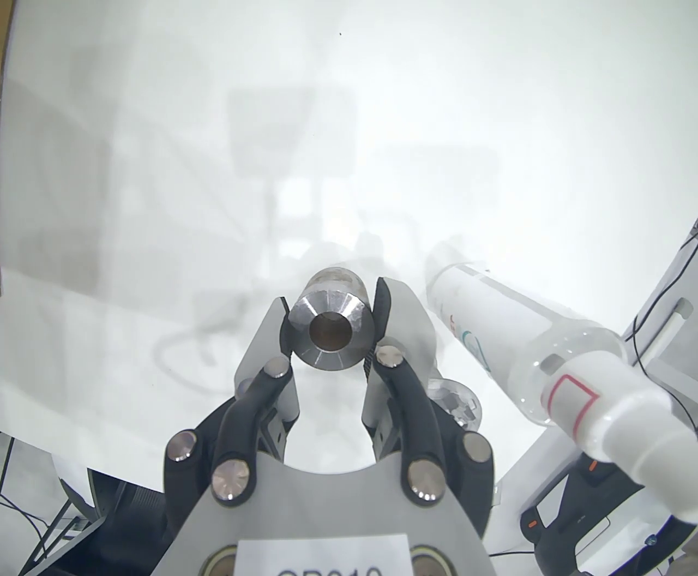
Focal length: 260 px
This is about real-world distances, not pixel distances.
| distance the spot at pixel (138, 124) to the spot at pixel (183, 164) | 32mm. |
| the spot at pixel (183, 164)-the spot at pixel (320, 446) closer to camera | The spot at pixel (183, 164). |
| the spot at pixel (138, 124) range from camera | 135mm. |
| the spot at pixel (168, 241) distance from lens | 160mm. |
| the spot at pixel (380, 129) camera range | 136mm. |
